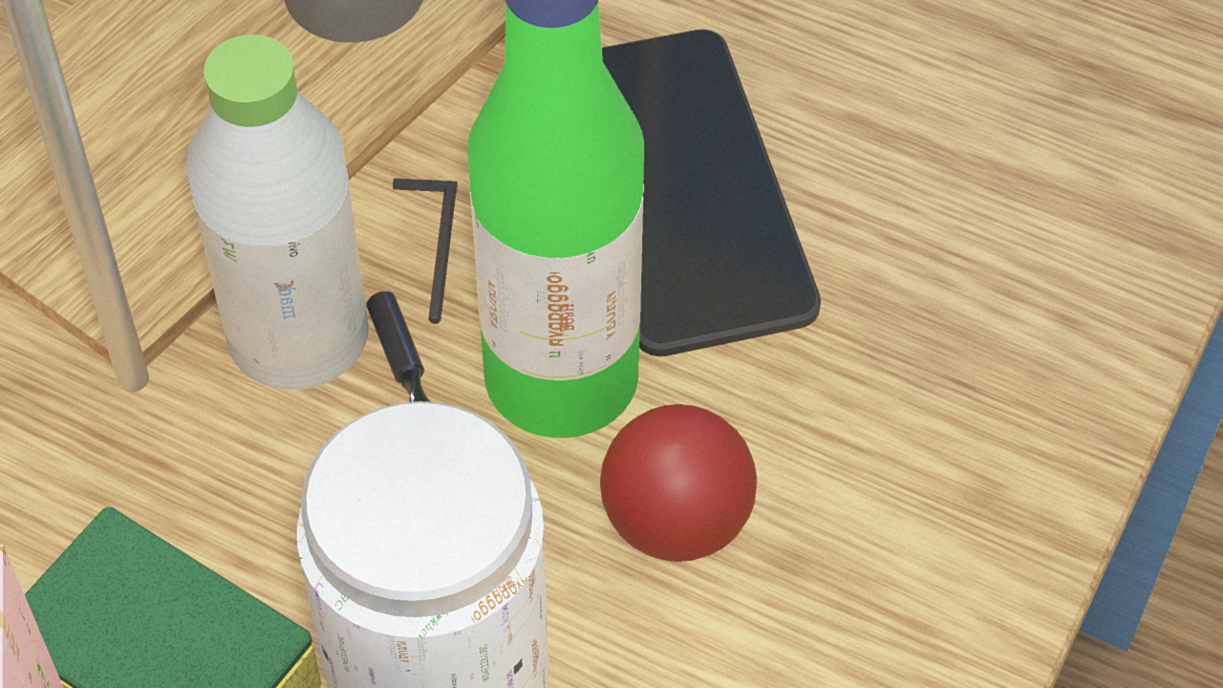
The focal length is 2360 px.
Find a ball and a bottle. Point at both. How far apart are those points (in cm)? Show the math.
Ball: at (678, 483), depth ≈ 82.4 cm
Bottle: at (276, 221), depth ≈ 82.2 cm
Gap across the image ≈ 16.7 cm
Depth gap = 82.4 - 82.2 = 0.2 cm
Distance = √(gap across the image² + depth gap²) = √(16.7² + 0.2²) = 16.7 cm
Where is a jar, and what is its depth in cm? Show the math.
Pixel: (424, 553)
Edge pixels: (299, 551), (543, 542)
Size in pixels = √((543 - 299)² + (551 - 542)²) = 244 px
True size ≈ 7.7 cm
Depth = focal length · true size / size in pixels = 2360 · 7.7 / 244 = 74.5 cm
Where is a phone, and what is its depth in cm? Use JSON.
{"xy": [707, 202], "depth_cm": 95.1}
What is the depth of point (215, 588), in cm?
81.6
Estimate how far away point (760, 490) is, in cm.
88.4
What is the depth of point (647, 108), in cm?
97.9
